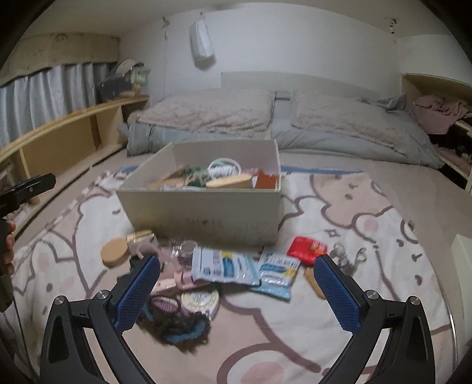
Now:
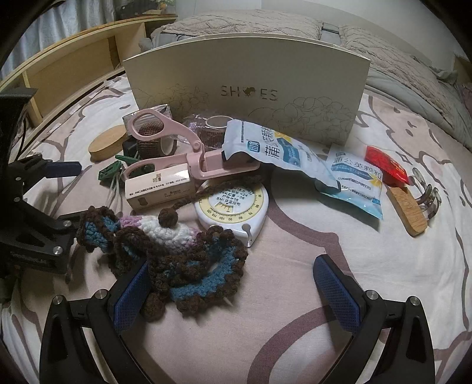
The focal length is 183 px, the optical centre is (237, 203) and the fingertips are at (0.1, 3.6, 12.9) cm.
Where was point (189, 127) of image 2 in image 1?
[172, 255]
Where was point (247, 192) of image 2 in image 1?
[207, 293]
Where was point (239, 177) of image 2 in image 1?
[202, 286]
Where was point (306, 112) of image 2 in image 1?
[242, 231]
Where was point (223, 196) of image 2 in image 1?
[195, 295]
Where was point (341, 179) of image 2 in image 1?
[263, 276]
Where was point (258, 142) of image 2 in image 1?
[210, 267]
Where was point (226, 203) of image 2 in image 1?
[197, 299]
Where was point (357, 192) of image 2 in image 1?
[272, 284]
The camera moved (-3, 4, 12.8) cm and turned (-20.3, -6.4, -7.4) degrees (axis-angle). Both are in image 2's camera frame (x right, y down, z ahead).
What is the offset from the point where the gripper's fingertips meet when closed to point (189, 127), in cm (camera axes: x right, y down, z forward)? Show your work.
Match in image 1: (172, 255)
Lens distortion: too large to triangulate
Estimated depth ≈ 15.7 cm
Right of the camera ≈ -4.5 cm
Down from the camera ≈ -7.1 cm
From the fingertips = (right, down, depth) - fingertips = (-4.5, -7.1, 15.7) - (0.1, 3.6, 12.9) = (-4.6, -10.7, 2.8) cm
Would closing now pinch that exact spot? no
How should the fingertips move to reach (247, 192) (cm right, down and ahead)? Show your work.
Match in image 1: (207, 293)
Lens distortion: too large to triangulate
Estimated depth ≈ 12.4 cm
Right of the camera = (x - centre x) × depth / focal length = (247 - 237) × 12.4 / 183 = 0.7 cm
Down from the camera = (y - centre y) × depth / focal length = (192 - 203) × 12.4 / 183 = -0.7 cm
From the fingertips = (right, down, depth) - fingertips = (0.7, -0.7, 12.4) - (0.1, 3.6, 12.9) = (0.6, -4.3, -0.5) cm
Would closing now pinch that exact spot? no
